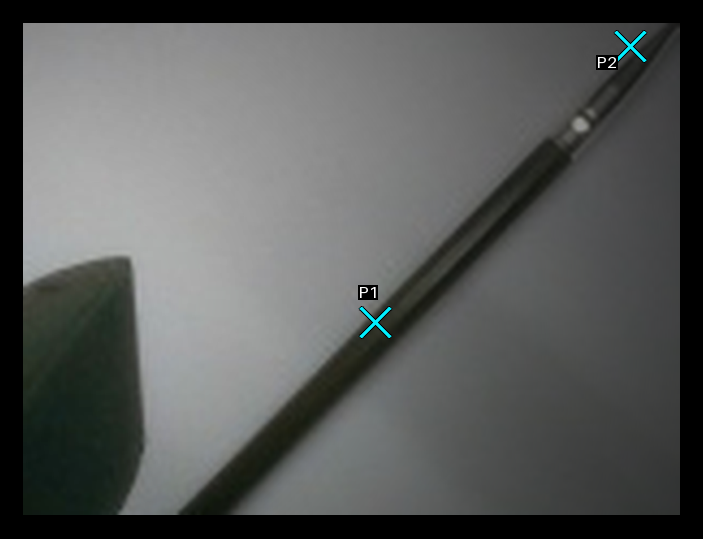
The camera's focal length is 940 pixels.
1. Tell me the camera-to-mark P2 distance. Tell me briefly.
Maybe 0.165 m.
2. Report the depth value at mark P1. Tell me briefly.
0.155 m from the camera.
